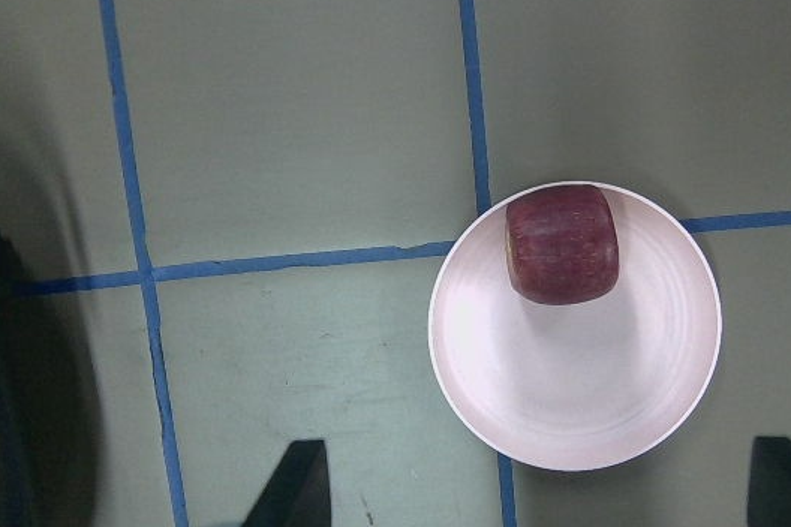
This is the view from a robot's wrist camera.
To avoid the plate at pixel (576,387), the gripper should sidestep left.
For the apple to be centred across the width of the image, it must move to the left.
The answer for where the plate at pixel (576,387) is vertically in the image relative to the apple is down.
